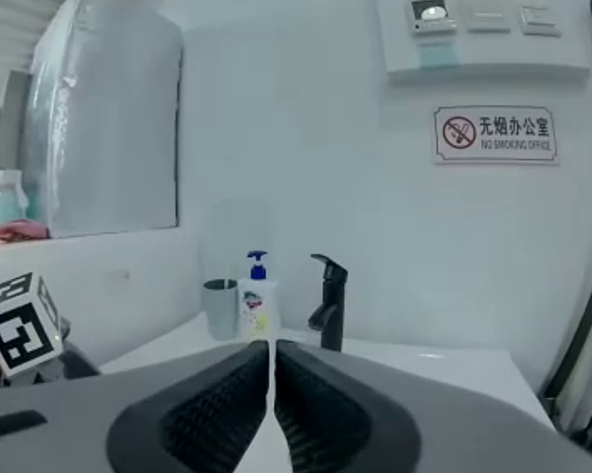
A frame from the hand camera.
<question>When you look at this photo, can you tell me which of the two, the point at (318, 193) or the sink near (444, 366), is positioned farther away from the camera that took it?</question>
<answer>The point at (318, 193) is farther.</answer>
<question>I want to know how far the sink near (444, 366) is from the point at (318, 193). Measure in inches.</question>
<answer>I'd say 16.9 inches.</answer>
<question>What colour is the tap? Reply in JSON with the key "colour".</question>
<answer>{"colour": "black"}</answer>
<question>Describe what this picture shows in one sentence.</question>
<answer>A gripper with two dark ribbed fingers faces a white washing area with a pump bottle, a grey cup and a tap, and a no-smoking sign hangs on the wall.</answer>
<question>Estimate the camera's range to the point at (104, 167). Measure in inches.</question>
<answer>Maybe 19.4 inches.</answer>
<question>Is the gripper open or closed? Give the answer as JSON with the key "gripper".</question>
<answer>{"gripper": "closed"}</answer>
